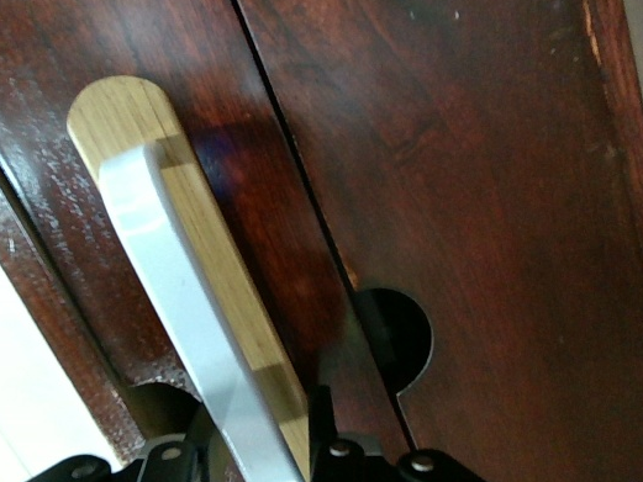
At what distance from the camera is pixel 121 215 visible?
0.109m

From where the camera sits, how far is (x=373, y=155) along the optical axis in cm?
14.8

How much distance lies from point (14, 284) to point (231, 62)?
0.094 metres

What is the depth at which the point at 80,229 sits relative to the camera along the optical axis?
141 mm

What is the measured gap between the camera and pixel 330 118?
0.468 feet

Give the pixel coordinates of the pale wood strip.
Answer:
(143, 137)

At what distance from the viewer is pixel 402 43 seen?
0.141 m

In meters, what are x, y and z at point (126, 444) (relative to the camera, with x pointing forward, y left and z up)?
(0.160, 0.066, -0.069)

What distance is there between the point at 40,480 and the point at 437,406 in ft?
0.413

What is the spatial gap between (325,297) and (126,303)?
6.3 centimetres

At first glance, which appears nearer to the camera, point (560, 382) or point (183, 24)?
point (183, 24)

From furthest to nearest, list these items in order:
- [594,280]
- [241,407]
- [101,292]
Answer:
[594,280], [101,292], [241,407]

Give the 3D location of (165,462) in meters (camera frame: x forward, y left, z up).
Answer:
(0.110, 0.036, -0.052)

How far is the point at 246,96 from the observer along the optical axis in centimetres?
13.8

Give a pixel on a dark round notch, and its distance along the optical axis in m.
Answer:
[399,333], 0.164 m

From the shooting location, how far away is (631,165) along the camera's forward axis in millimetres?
163

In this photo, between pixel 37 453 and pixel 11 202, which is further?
pixel 37 453

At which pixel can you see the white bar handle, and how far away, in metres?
(189,314), 0.116 metres

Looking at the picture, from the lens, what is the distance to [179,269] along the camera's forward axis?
113mm

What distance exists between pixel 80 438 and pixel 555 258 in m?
0.172
